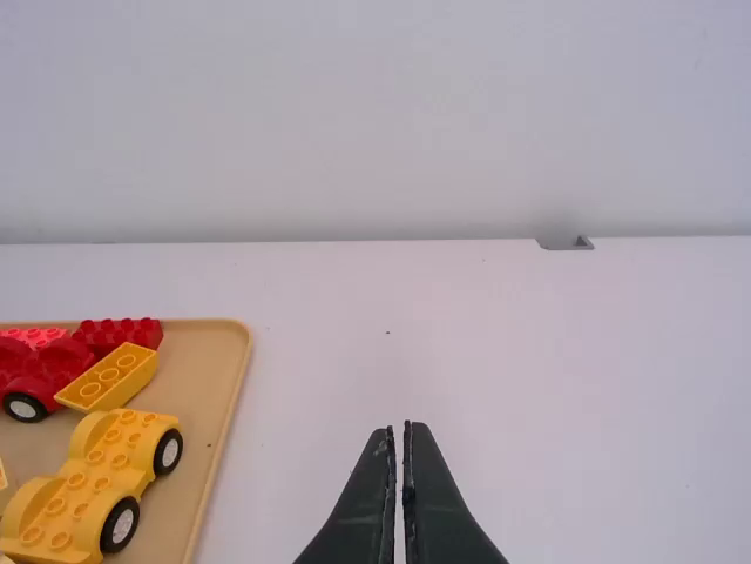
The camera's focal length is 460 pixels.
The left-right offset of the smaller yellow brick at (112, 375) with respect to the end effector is 20.1 centimeters to the left.
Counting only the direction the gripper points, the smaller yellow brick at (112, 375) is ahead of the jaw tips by 20.0 centimeters.
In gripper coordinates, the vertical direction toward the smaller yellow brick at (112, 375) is down.
